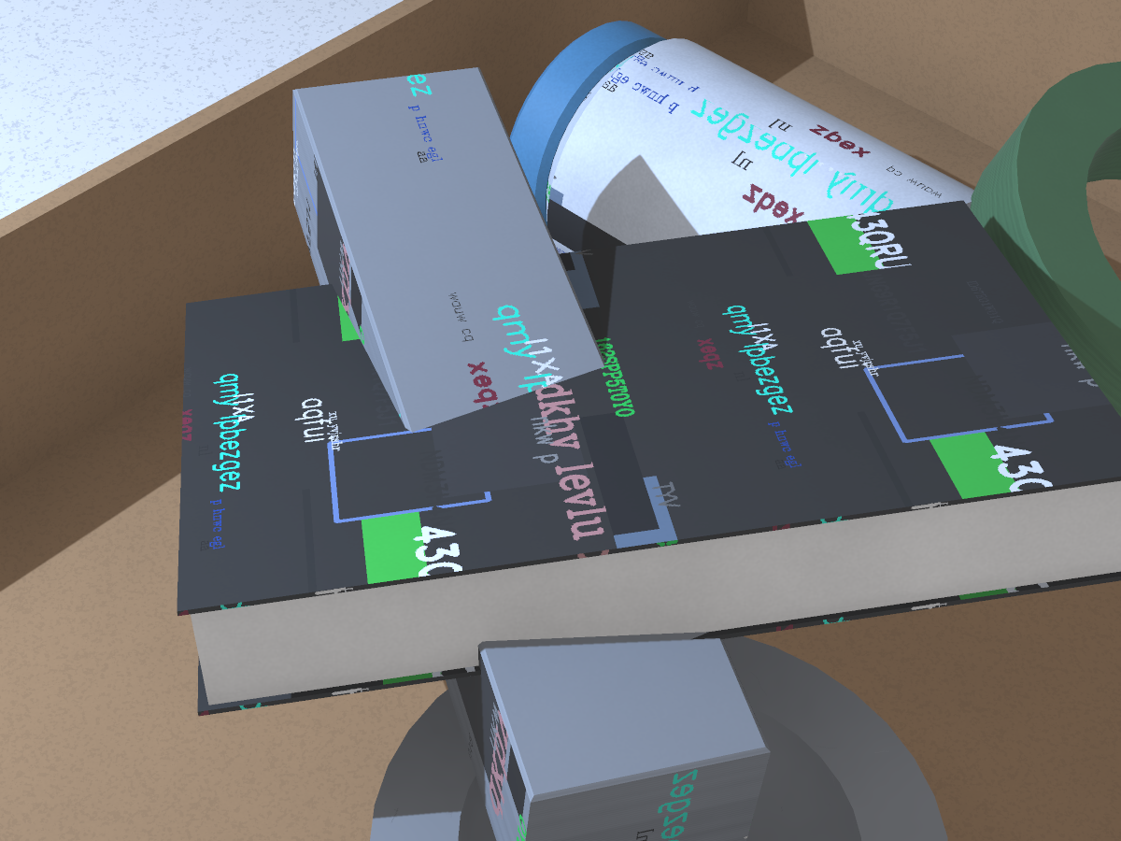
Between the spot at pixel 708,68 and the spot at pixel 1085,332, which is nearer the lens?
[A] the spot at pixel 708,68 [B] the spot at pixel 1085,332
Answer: [B]
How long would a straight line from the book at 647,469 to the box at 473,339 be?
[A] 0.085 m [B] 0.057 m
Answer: [B]
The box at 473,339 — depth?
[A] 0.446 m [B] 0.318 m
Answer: [A]
